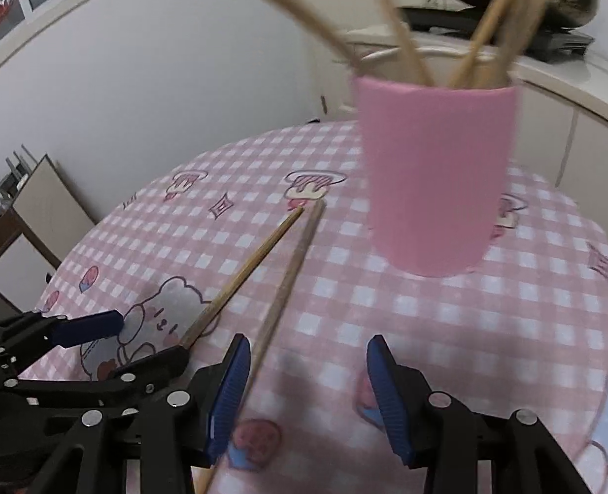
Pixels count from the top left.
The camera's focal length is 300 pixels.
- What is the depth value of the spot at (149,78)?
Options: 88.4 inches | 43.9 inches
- 43.9 inches
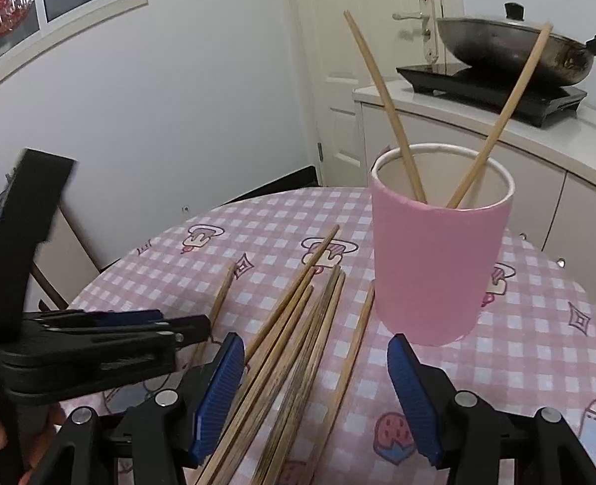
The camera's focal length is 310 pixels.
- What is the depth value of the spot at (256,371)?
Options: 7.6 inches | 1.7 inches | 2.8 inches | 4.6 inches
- 7.6 inches
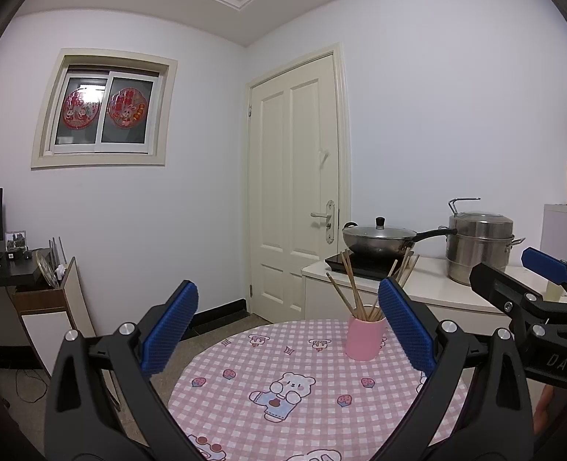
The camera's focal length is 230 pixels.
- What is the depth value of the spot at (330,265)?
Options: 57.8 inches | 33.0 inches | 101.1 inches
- 33.0 inches
